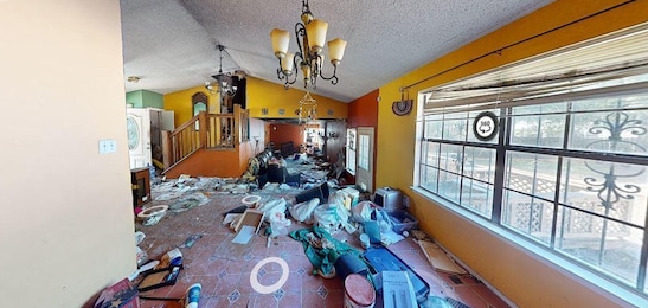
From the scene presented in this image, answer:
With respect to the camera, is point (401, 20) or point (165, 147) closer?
point (401, 20)

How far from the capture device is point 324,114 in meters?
6.36

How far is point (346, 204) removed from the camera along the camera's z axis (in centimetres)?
341

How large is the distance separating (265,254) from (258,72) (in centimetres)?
467

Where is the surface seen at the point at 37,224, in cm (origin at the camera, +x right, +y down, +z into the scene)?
(-178, 44, 134)

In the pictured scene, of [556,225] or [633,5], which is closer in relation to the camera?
[633,5]

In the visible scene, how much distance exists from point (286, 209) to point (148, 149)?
512 cm

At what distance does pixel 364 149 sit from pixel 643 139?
3.87m

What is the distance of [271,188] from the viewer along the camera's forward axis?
498 cm

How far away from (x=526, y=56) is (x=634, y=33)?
1.67 feet

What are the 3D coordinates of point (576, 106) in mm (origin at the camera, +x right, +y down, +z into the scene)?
(1820, -344, 1504)

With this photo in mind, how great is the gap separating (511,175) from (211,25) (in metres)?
4.18

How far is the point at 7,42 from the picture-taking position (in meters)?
1.17

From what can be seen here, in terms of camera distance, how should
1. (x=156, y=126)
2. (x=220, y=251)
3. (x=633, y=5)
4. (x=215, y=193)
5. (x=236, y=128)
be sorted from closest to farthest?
(x=633, y=5) < (x=220, y=251) < (x=215, y=193) < (x=236, y=128) < (x=156, y=126)

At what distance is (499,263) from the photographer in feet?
6.08

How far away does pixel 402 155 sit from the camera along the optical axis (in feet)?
11.2

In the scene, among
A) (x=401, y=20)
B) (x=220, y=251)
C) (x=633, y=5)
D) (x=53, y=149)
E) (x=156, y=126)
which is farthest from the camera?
(x=156, y=126)

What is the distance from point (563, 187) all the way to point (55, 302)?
12.1 ft

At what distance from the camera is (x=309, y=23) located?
1258 mm

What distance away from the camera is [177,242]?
8.81ft

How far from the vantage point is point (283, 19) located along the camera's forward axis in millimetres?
2372

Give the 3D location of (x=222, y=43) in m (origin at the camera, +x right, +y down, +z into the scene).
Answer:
(-1.92, -2.10, 4.03)

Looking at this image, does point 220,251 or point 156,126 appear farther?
point 156,126
